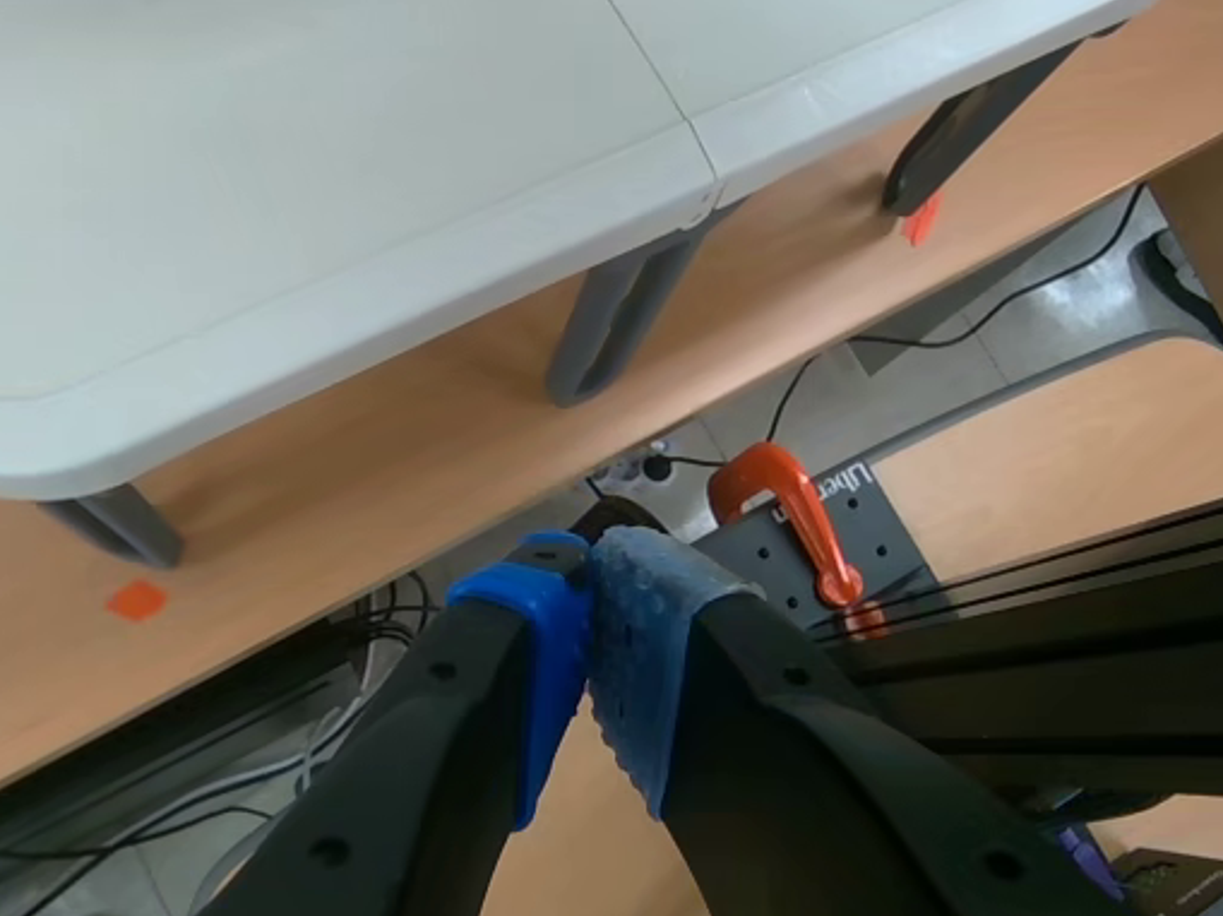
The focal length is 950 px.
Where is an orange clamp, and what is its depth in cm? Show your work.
Location: (786, 501)
Opposite edges: (730, 463), (863, 595)
Span in the image = sqrt((863 - 730)**2 + (595 - 463)**2) = 187 px
True span ~ 10.4 cm
Distance = focal length * true span / span in the image = 950 * 10.4 / 187 = 52.8 cm
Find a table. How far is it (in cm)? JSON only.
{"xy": [210, 140], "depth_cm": 29.6}
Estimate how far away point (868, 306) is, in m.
0.570
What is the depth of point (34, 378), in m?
0.274
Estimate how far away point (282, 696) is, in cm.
65.2
